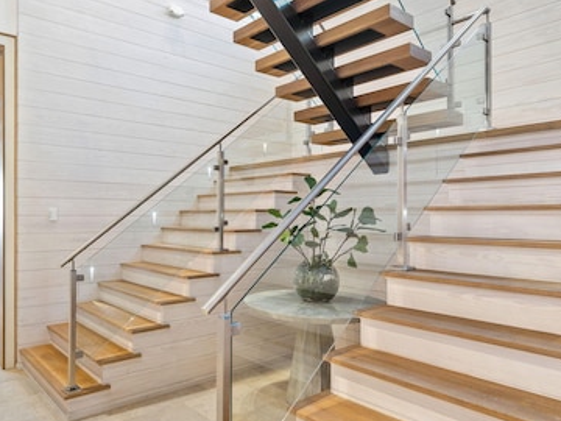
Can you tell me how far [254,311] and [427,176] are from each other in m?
1.51

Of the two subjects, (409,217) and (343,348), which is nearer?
(343,348)

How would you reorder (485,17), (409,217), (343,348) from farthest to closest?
(485,17), (409,217), (343,348)

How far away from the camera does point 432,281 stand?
226 cm

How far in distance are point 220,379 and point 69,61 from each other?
312cm

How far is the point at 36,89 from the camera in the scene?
3280mm

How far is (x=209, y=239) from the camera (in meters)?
3.41

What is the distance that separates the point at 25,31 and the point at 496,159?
142 inches

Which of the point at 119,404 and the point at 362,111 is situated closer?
the point at 119,404

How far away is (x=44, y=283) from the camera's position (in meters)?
3.29

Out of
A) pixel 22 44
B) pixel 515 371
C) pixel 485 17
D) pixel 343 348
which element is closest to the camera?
pixel 515 371

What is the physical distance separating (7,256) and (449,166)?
10.9ft

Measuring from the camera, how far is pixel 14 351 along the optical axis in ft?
10.2

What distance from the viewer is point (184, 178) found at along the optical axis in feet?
12.8

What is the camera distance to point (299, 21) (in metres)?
2.92

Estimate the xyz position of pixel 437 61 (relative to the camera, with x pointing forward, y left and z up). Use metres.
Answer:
(2.94, -0.93, 0.91)

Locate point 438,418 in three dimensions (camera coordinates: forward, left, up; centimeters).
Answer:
(173, -57, -79)

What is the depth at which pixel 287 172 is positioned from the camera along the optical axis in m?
3.99

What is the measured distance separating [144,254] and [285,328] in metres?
1.99

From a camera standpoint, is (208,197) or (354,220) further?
(208,197)

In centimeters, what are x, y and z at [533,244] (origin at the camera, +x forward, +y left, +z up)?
(226, -114, -16)

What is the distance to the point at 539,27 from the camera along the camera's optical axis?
419 cm

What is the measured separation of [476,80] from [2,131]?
3682 millimetres
